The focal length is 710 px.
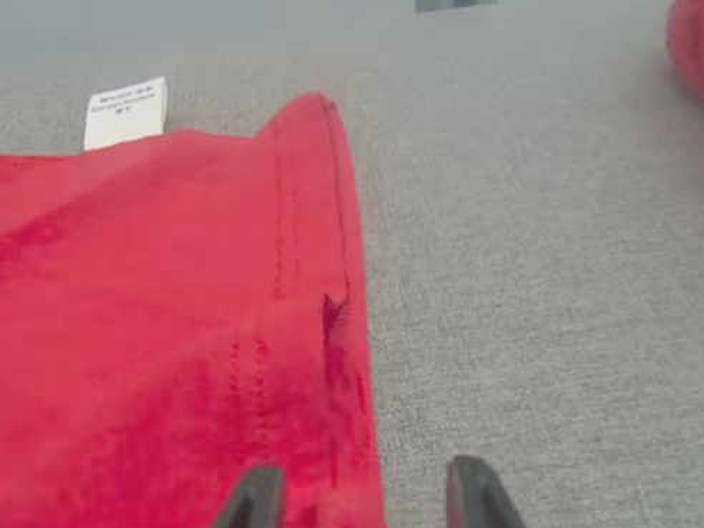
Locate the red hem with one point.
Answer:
[296,278]

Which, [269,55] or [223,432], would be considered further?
[269,55]

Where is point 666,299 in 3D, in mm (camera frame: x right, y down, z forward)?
(75, 9, 171)

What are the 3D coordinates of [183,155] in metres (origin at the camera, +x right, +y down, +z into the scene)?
(-0.050, -0.031, 0.219)

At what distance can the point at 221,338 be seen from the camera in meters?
0.149

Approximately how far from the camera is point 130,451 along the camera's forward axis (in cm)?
13.5

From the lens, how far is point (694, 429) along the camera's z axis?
0.141 meters

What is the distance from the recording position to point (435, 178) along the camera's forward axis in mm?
218

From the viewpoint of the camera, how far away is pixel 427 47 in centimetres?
29.5

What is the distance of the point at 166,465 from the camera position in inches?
5.26

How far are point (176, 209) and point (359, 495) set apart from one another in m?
0.105

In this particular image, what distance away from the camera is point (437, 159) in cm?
22.6

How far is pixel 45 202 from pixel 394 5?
1.554 ft

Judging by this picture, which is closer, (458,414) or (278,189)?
(458,414)

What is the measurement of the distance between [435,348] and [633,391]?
4.4 cm

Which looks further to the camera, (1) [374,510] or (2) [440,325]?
(2) [440,325]

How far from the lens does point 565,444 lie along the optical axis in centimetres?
13.9

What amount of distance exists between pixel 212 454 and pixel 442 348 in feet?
0.190
